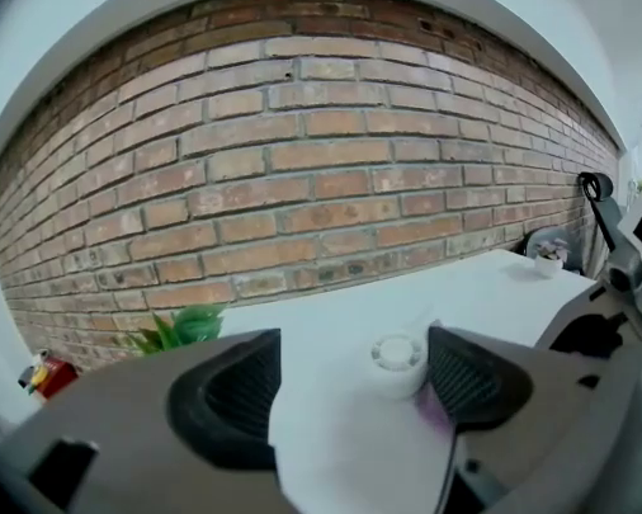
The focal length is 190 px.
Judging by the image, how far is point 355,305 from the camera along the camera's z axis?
1.126 feet

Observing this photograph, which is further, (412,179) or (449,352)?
(412,179)

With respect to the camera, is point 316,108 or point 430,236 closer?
point 316,108

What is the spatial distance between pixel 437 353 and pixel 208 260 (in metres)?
0.41

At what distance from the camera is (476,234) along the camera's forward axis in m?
0.40

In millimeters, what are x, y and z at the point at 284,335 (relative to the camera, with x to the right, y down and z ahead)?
(-59, 124, 298)

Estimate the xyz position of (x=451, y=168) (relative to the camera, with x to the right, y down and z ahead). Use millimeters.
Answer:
(295, -203, 346)

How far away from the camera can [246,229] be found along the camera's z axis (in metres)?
0.36

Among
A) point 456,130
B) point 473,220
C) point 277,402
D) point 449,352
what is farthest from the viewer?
point 473,220

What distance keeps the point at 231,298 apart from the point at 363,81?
522 millimetres

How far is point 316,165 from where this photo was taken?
332 millimetres

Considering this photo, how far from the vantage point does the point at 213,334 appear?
0.24 metres

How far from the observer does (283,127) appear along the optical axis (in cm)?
30.7

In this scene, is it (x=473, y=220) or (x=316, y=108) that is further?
(x=473, y=220)

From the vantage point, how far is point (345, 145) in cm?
32.3

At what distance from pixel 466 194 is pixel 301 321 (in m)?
0.47

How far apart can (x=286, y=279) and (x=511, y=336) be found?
1.292ft

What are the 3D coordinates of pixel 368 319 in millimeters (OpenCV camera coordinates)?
(75, 102, 298)

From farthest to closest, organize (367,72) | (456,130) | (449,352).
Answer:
(456,130) → (367,72) → (449,352)

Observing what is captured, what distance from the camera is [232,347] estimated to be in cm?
7.4

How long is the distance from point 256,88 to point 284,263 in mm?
343

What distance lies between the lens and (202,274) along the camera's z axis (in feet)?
1.24

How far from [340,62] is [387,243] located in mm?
391
